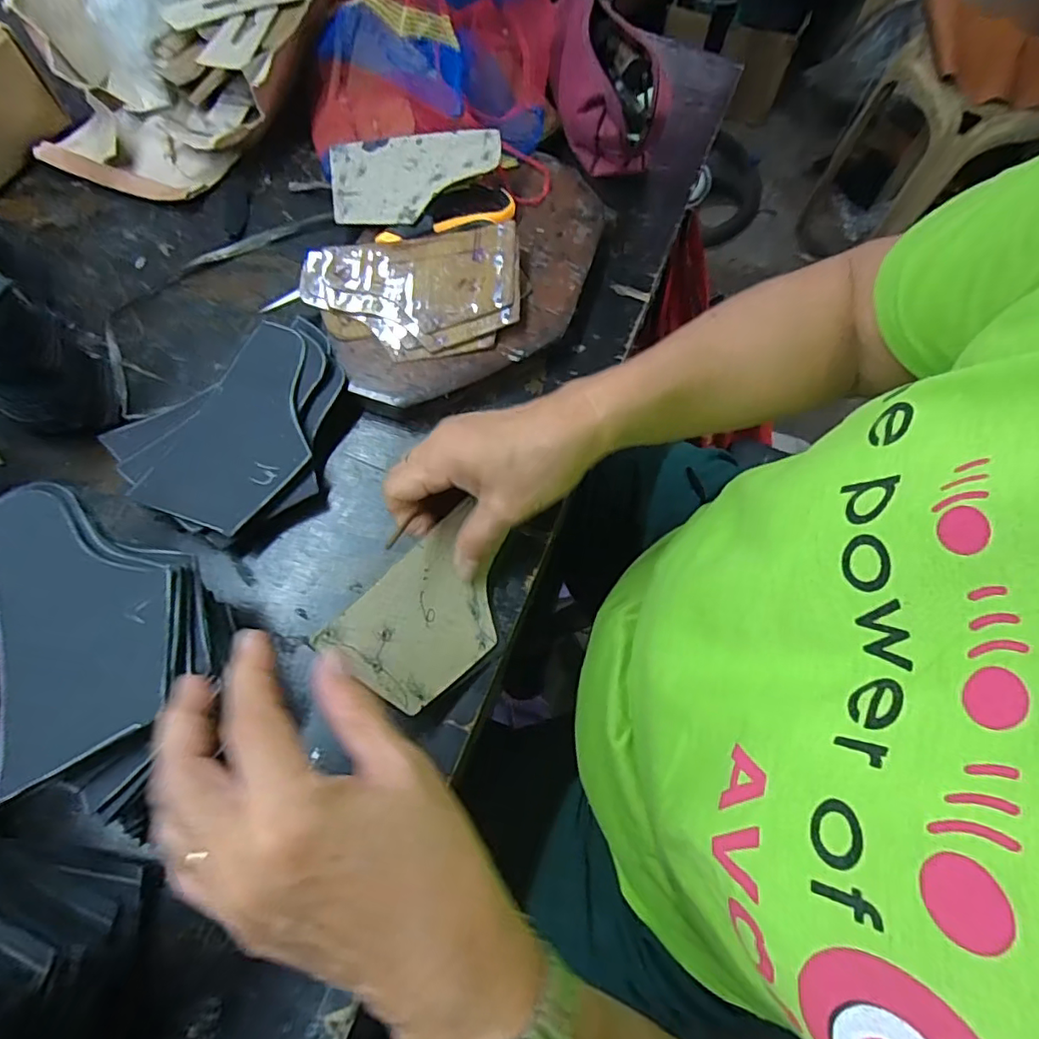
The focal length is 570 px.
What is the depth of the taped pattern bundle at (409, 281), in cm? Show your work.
Opposite edges: (299, 298), (519, 264)
Physical size ≈ 15.8 cm
Size in pixels = √((519 − 299)² + (298 − 264)²) = 223 px
Distance from the camera = focal length × physical size ÷ size in pixels = 570 × 15.8 ÷ 223 = 40.4 cm
